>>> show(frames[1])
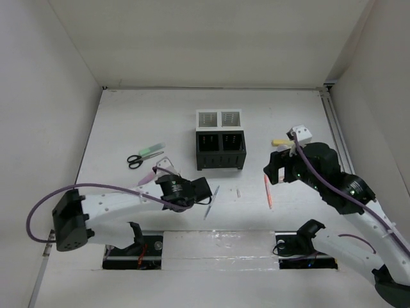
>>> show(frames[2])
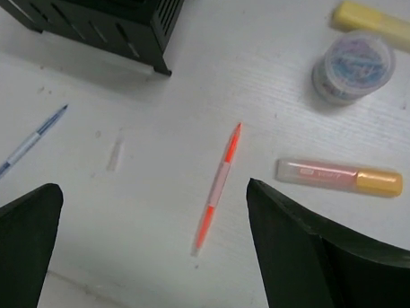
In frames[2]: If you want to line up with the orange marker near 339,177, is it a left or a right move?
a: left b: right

b

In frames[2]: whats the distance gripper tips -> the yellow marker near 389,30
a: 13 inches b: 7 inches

a

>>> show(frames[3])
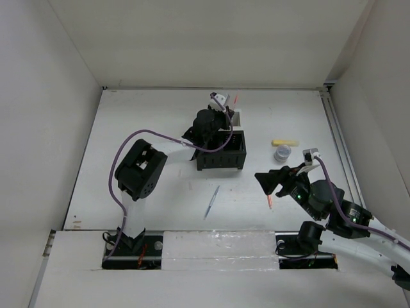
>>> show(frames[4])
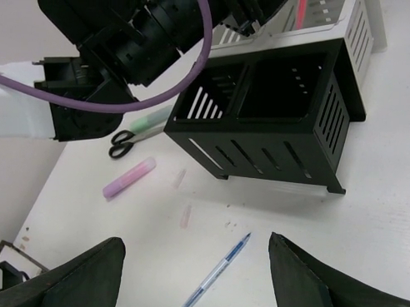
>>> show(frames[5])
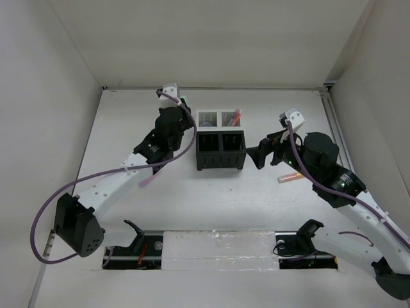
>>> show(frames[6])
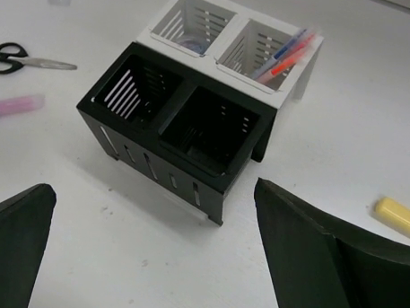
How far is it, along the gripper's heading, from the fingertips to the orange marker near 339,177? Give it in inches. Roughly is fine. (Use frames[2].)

5 inches.

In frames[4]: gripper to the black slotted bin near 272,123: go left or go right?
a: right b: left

a

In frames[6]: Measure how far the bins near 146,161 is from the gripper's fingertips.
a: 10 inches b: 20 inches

a

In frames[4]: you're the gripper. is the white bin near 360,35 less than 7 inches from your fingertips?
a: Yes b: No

b

